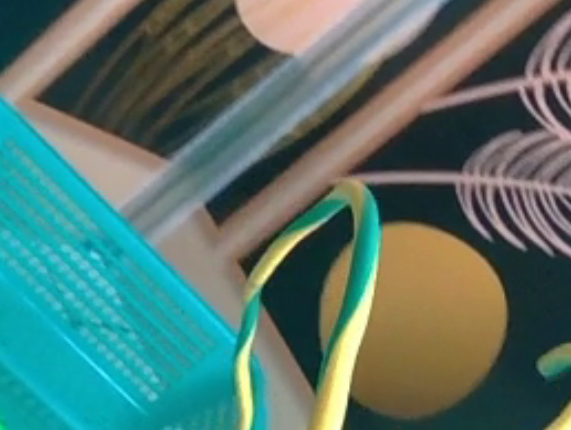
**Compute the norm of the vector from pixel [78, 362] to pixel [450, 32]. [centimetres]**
Looks like 46.2 cm.

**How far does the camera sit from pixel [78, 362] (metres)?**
Pixel [78, 362] sits about 0.754 m away.

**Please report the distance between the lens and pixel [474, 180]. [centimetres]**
Its depth is about 81.1 cm.

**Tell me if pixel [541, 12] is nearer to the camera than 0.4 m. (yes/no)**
no

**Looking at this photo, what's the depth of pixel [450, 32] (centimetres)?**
Looks like 84.5 cm.

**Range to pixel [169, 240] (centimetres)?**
94.8 cm, roughly.

